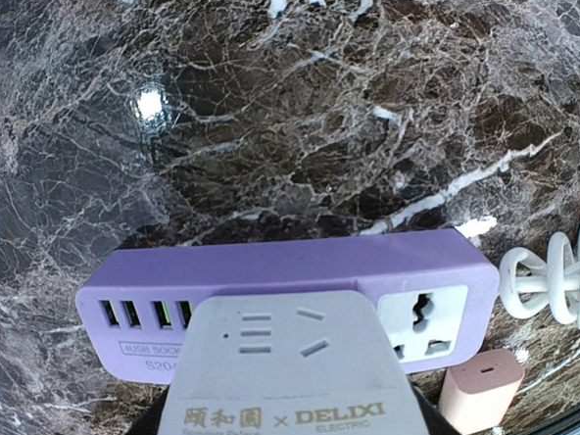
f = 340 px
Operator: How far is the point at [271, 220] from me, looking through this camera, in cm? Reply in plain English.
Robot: About 12.8 centimeters from the camera.
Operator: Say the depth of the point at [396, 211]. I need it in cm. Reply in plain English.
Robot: The camera is 12.7 centimeters from the point at [396, 211].
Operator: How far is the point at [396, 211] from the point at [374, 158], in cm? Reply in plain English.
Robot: roughly 2.3 centimeters
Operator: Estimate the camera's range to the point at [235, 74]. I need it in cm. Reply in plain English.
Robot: 10.9 centimeters, roughly.
